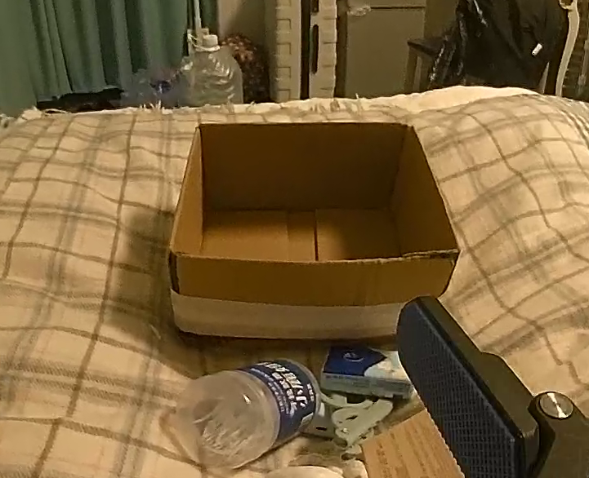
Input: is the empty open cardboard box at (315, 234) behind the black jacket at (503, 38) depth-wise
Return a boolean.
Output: False
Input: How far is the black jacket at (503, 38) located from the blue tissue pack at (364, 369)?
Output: 1.420 m.
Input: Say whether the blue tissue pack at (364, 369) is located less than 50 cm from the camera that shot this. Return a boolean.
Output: True
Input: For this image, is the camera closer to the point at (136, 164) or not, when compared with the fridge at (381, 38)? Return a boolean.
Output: True
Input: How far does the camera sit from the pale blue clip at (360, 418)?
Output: 0.336 m.
